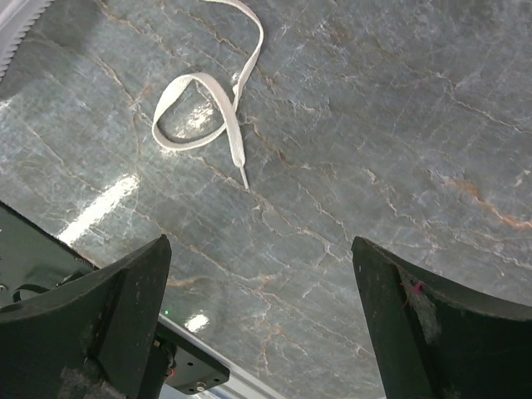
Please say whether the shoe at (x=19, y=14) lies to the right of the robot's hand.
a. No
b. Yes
a
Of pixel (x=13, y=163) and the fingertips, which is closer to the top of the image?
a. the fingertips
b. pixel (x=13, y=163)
b
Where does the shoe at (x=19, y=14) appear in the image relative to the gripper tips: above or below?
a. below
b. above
b
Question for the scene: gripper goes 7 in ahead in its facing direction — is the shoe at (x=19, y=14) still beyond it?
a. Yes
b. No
b
